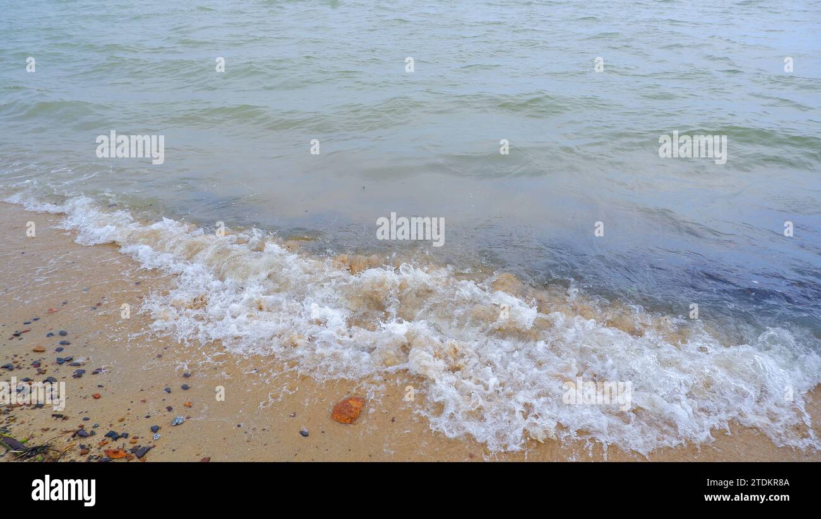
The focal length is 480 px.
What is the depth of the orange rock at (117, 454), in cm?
322.3
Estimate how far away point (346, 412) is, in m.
3.646
